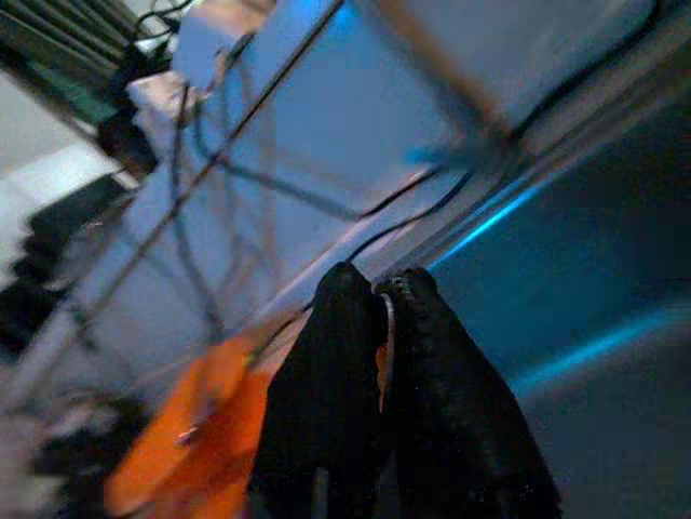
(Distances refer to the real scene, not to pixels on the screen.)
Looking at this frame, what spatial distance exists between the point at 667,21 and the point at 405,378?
0.39 metres

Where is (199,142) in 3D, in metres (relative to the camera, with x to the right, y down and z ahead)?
(-0.135, -0.103, 0.422)

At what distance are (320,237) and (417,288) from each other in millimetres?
383

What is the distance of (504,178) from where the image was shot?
0.35m

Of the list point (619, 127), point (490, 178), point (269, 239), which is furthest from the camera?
point (269, 239)

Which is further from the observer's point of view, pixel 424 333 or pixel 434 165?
pixel 434 165

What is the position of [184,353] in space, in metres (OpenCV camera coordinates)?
(-0.210, 0.142, 0.591)

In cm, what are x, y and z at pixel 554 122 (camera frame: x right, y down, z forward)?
(17.7, -10.3, 35.2)

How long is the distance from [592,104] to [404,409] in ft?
1.17

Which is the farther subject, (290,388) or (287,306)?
(287,306)

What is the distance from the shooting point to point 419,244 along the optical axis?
1.336 feet

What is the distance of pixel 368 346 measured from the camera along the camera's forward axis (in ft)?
0.23

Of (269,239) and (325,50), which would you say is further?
(269,239)

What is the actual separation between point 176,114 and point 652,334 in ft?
1.51

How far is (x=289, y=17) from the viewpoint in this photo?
34.8 centimetres

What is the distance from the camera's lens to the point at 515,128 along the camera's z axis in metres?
0.37

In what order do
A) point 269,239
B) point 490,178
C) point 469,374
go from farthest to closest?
1. point 269,239
2. point 490,178
3. point 469,374

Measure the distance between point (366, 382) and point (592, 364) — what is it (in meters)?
0.38

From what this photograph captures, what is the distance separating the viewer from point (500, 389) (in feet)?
0.21

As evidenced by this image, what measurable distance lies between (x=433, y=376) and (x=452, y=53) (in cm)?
34.6

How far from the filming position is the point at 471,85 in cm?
35.9

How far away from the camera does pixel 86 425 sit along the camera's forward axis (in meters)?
0.65

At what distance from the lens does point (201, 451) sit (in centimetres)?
36.7
